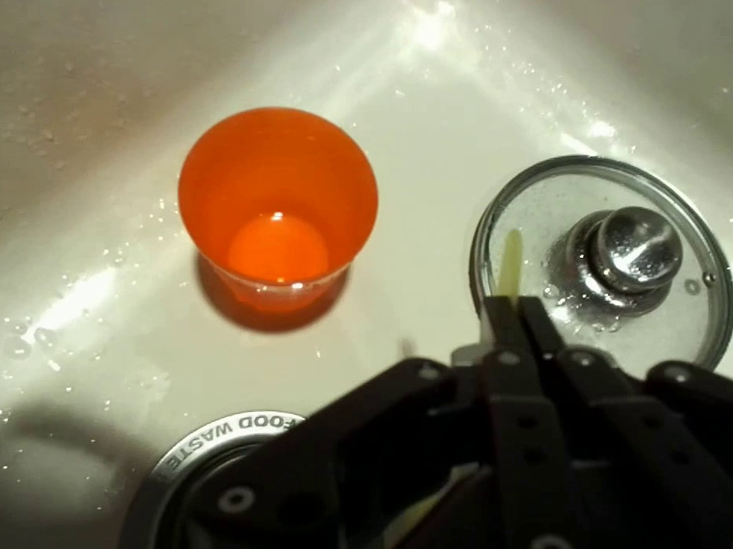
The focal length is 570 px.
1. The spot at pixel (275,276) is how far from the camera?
29.8 centimetres
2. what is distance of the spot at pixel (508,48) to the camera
37.0 centimetres
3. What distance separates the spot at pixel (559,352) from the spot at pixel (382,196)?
20.9 centimetres
